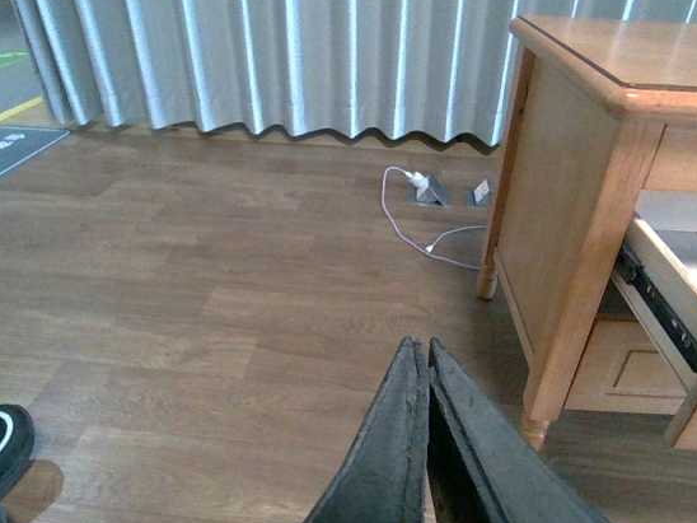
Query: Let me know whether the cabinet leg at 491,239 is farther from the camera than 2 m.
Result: No
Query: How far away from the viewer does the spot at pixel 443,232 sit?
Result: ~1.25 m
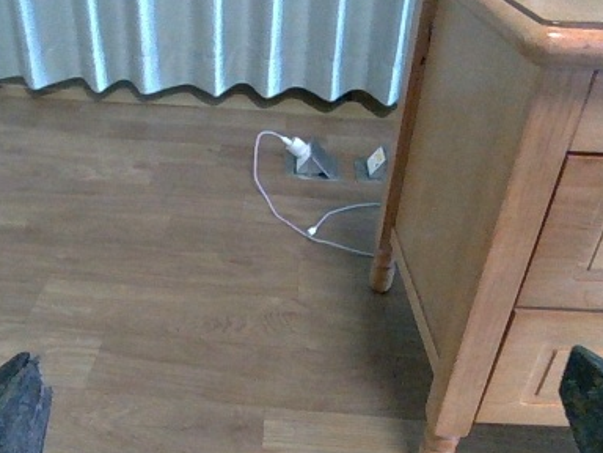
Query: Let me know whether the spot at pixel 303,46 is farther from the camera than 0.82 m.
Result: Yes
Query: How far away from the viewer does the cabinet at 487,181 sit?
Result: ~0.55 m
